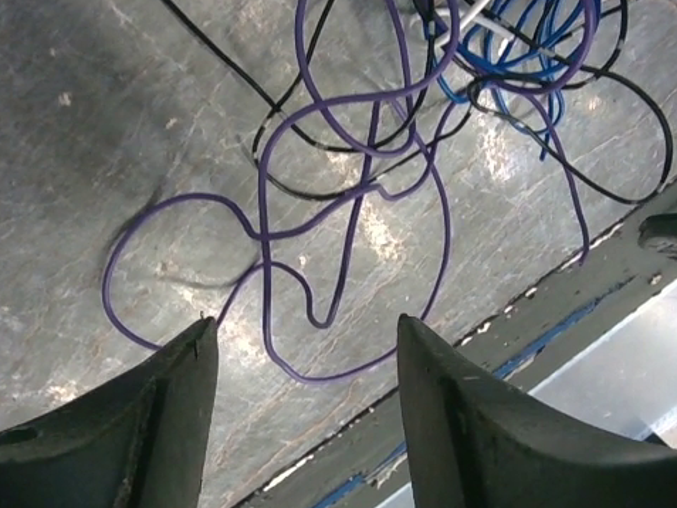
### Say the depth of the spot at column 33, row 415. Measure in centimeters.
17.9 cm

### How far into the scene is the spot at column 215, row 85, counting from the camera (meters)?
0.142 m

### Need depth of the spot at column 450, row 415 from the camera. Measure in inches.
3.7 in

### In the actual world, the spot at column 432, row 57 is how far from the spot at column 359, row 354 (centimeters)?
13.8 cm

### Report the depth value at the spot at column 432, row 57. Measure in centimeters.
16.8 cm

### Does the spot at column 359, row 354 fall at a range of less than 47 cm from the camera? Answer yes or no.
Yes

